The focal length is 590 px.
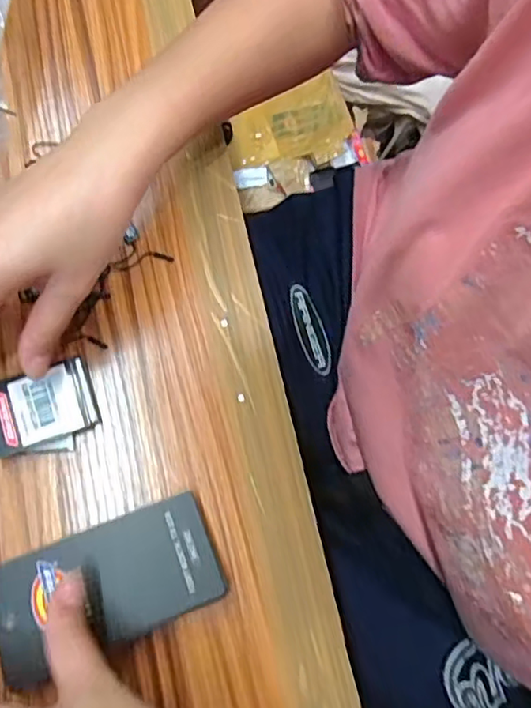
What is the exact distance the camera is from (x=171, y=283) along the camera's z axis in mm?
350

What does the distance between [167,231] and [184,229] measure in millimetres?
11

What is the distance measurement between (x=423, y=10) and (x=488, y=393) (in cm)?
19.0

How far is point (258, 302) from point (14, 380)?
5.81 inches

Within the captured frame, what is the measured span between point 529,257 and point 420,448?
0.13 metres

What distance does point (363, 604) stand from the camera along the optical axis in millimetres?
433

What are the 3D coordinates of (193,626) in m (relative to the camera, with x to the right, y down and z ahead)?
(-0.039, 0.129, 0.314)

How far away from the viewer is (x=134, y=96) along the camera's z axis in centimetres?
26.7

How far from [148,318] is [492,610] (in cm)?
21.4

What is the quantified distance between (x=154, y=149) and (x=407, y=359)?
0.17 metres

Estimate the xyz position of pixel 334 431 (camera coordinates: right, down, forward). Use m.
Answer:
(0.044, 0.049, 0.443)

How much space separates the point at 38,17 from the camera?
1.339ft

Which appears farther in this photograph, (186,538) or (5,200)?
(186,538)

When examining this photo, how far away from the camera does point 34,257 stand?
245 mm

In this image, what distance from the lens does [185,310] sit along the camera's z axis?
1.139ft

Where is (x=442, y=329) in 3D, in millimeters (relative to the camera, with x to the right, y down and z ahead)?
(75, -14, 280)

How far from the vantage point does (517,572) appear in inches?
10.49

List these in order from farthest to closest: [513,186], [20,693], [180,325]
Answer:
1. [180,325]
2. [20,693]
3. [513,186]

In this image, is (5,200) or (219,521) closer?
(5,200)

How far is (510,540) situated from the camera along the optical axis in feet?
0.89

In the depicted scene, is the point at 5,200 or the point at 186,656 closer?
the point at 5,200

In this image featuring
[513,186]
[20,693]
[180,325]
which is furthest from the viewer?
[180,325]

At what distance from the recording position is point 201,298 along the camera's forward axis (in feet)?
1.15
